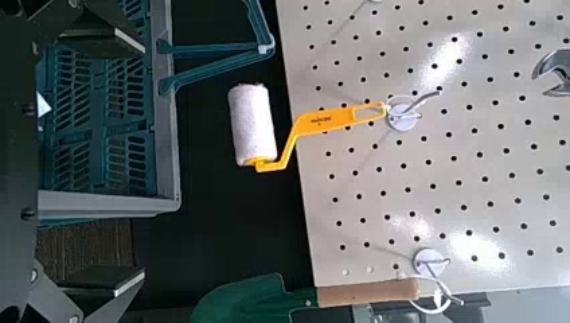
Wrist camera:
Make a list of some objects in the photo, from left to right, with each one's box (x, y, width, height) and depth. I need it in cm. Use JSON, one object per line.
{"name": "yellow paint roller", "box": [229, 85, 158, 87], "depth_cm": 29.0}
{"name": "white pegboard", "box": [277, 0, 293, 293], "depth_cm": 33.4}
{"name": "metal pegboard hook", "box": [387, 90, 54, 42], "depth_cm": 34.7}
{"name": "metal pegboard hook", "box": [414, 249, 50, 57], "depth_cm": 33.1}

